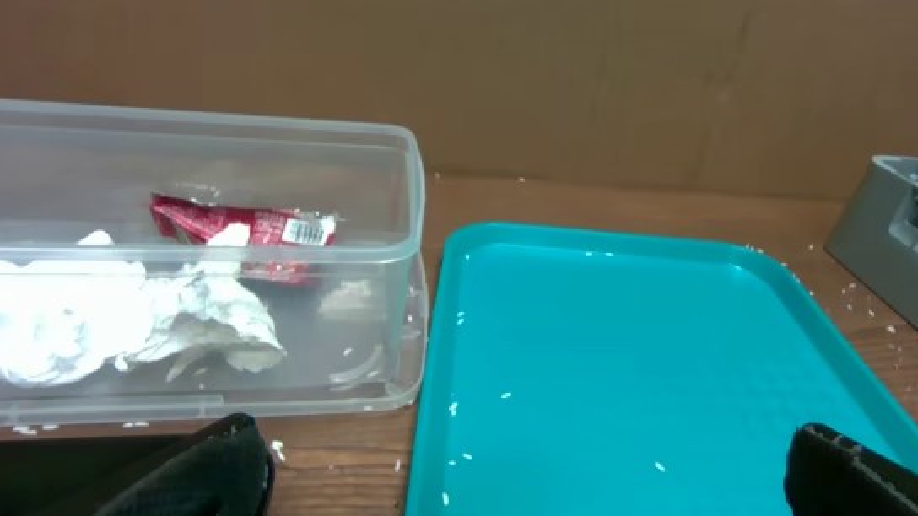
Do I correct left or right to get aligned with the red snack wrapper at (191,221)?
left
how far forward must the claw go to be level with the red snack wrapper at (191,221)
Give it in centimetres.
27.7
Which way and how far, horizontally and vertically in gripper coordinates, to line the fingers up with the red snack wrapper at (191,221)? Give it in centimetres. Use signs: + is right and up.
-23.3, -7.5
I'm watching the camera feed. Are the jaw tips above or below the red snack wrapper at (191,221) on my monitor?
below
